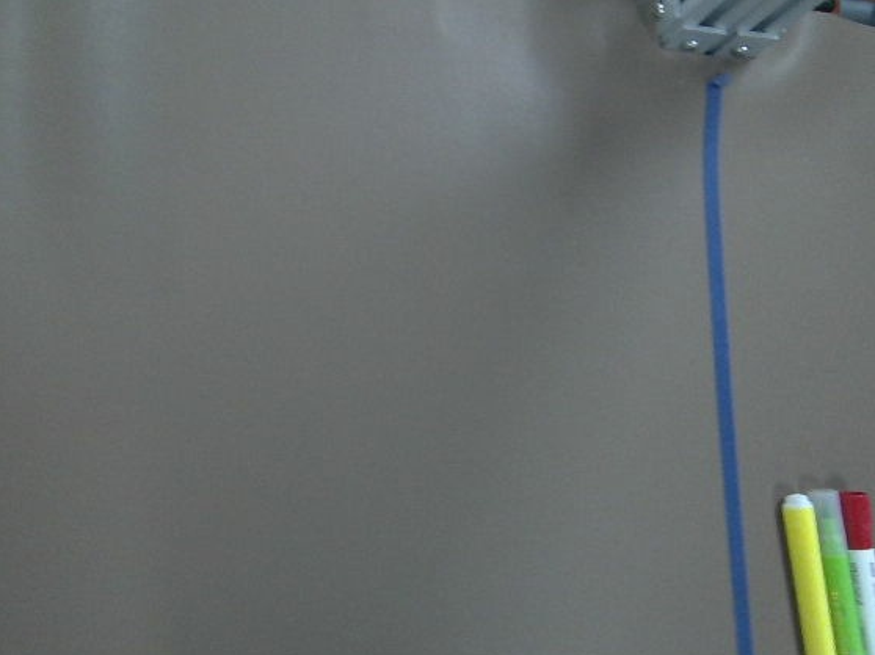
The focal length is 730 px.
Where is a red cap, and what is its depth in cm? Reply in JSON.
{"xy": [856, 510], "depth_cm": 41.4}
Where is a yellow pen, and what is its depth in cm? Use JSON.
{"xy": [797, 510], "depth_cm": 41.0}
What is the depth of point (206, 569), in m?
0.349
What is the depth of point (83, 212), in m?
0.348
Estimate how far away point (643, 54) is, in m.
0.418
